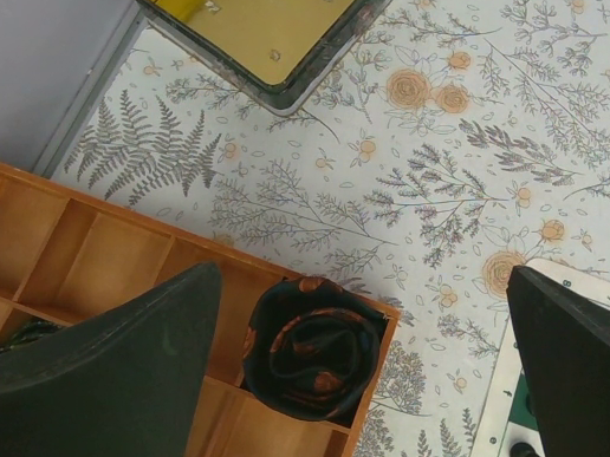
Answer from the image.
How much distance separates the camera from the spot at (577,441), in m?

About 0.095 m.

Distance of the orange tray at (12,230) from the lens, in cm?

About 44.0 cm.

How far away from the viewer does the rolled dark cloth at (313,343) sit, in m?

About 0.350 m.

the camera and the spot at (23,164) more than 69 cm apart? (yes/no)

No.

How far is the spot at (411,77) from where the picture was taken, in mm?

About 442 mm.

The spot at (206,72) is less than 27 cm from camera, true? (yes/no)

No.

